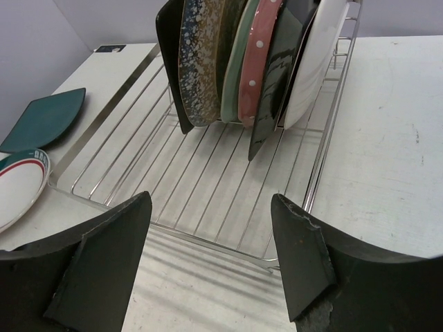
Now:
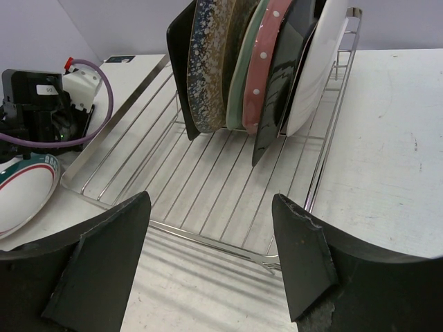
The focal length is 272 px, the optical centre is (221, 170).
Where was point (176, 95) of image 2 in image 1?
[168, 87]
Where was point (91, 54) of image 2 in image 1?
[80, 44]
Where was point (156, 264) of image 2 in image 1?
[150, 263]
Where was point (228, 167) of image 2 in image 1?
[224, 162]
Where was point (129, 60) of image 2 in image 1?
[119, 49]
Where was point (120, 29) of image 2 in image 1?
[109, 16]
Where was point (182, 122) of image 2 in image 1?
[175, 115]
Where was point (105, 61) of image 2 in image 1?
[95, 51]
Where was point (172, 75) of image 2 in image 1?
[163, 66]
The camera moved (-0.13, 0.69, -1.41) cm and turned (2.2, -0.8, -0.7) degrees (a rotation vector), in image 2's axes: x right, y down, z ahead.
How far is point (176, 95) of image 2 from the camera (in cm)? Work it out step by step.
In image 1: (168, 87)
Lens distortion: small
With the camera's turn undone = (168, 87) rotated by (-2.2, 0.8, 0.7) degrees = (173, 98)
Parallax in x = 173 - 176 = -3 px, too small to triangulate
Depth by eye ≈ 58.6 cm
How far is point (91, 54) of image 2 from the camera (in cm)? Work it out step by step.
In image 1: (80, 44)
Lens distortion: small
With the camera's turn undone = (80, 44) rotated by (-2.2, 0.8, 0.7) degrees = (89, 56)
Parallax in x = 89 - 91 = -2 px, too small to triangulate
Depth by eye ≈ 85.2 cm
